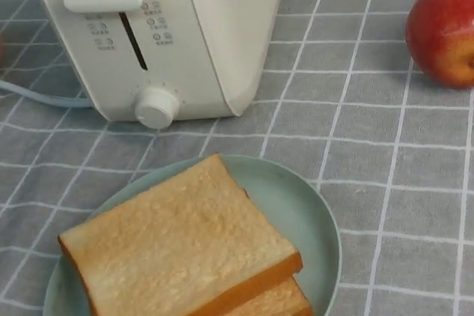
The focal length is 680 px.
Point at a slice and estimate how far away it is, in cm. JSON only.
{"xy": [179, 254], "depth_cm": 40.0}
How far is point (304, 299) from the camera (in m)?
0.377
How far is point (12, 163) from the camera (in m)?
0.560
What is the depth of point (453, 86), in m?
0.495
